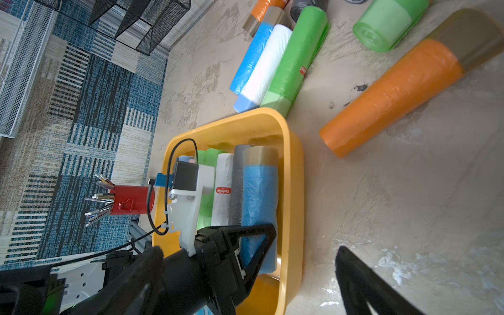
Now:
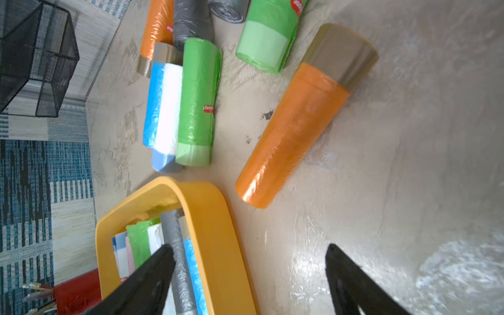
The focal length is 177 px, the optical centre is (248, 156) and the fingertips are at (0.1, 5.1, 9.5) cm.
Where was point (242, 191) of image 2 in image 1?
[328, 136]
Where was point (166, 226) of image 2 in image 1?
[238, 155]
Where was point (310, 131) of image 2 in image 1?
[411, 100]
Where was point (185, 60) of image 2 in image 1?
[298, 24]
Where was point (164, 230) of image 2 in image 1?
[235, 158]
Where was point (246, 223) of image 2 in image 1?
[310, 173]
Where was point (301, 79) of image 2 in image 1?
[421, 51]
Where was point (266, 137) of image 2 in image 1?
[363, 99]
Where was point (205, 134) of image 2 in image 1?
[293, 91]
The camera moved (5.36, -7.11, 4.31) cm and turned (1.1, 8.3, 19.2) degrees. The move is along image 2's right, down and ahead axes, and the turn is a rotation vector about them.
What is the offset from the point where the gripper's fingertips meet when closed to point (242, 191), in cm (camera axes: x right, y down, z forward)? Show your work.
Same point in image 1: (328, 136)
Lens distortion: small
Corrected for the turn = (328, 136) rotated by (-1.1, -8.3, -19.2) degrees = (289, 121)
Shift in y = 121 − 191 = -70 px
Pixels from centre = 121 − 156 = -35 px
Depth = (focal length × move down − pixels from centre × move ahead) / shift = (177 × (-7.11) − (-35) × 4.31) / (-70) = (-1258.47 − (-150.85)) / (-70) = -1107.62 / (-70) = 15.8 cm
Right of the camera ≈ -0.5 cm
Down from the camera ≈ 2.9 cm
Offset = (right, down, depth) − fingertips = (-0.5, 2.9, 15.8) − (0.1, 5.1, 9.5) = (-0.6, -2.2, 6.3) cm
Between the fingers? no
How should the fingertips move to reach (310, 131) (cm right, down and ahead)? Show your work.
Same point in image 1: (411, 100)
Lens distortion: small
Corrected for the turn = (411, 100) rotated by (-1.1, -8.3, -19.2) degrees = (346, 68)
Shift in y = 68 − 131 = -63 px
Pixels from centre = 68 − 156 = -88 px
Depth = (focal length × move down − pixels from centre × move ahead) / shift = (177 × (-7.11) − (-88) × 4.31) / (-63) = (-1258.47 − (-379.28)) / (-63) = -879.19 / (-63) = 14.0 cm
Right of the camera = (x − centre x) × depth / focal length = (310 − 248) × 14.0 / 177 = 4.9 cm
Down from the camera = (y − centre y) × depth / focal length = (131 − 156) × 14.0 / 177 = -2.0 cm
Offset = (right, down, depth) − fingertips = (4.9, -2.0, 14.0) − (0.1, 5.1, 9.5) = (4.8, -7.1, 4.5) cm
Between the fingers? no
